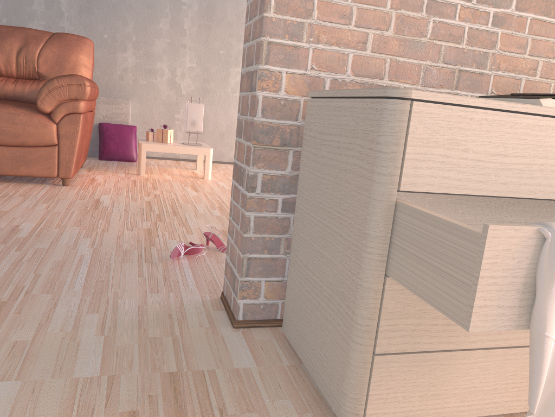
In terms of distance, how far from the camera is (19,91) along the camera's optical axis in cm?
319

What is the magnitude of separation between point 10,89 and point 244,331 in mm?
2788

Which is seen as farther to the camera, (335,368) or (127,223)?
(127,223)

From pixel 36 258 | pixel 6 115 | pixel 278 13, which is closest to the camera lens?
pixel 278 13

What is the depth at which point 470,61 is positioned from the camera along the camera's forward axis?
1275mm

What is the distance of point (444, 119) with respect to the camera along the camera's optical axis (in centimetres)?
77

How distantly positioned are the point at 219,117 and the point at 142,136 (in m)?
0.76

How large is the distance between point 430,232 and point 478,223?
0.37m

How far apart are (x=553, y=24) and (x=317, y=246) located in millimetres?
946

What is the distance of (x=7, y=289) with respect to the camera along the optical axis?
1343 millimetres

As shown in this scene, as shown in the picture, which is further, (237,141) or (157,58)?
(157,58)

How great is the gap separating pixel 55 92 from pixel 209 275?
1747mm

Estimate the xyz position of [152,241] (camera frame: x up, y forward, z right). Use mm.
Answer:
(-134, 1930, -502)

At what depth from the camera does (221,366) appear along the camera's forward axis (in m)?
1.05

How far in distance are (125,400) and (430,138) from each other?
0.72 meters

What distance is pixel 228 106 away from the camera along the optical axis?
4.74 m

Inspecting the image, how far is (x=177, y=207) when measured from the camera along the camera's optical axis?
2604 millimetres

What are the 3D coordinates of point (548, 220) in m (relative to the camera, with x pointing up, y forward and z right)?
(-0.03, 1.06, 0.60)

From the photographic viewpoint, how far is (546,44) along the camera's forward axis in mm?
1330

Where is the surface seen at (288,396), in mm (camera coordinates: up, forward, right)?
(-379, 969, 21)

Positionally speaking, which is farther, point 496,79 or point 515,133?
point 496,79

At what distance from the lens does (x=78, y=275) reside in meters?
1.50

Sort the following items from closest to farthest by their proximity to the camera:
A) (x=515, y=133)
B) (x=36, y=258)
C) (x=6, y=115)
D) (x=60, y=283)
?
1. (x=515, y=133)
2. (x=60, y=283)
3. (x=36, y=258)
4. (x=6, y=115)
